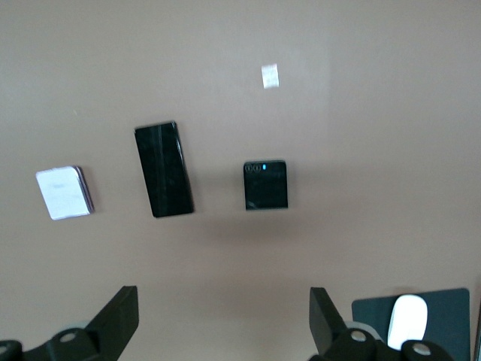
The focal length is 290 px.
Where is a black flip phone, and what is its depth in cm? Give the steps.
Location: (265, 185)
Endpoints: (264, 161), (267, 209)
Size in pixels = sqrt((267 - 264)**2 + (209 - 161)**2) = 48 px
True size ~ 8.1 cm
Depth = focal length * true size / size in pixels = 290 * 8.1 / 48 = 48.9 cm
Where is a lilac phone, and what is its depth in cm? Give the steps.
Location: (63, 192)
Endpoints: (56, 168), (73, 216)
Size in pixels = sqrt((73 - 56)**2 + (216 - 168)**2) = 51 px
True size ~ 8.8 cm
Depth = focal length * true size / size in pixels = 290 * 8.8 / 51 = 50.0 cm
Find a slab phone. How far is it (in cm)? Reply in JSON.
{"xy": [164, 171], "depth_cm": 48.9}
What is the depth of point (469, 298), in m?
0.517
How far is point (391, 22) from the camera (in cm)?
42.7
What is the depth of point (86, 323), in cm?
57.1
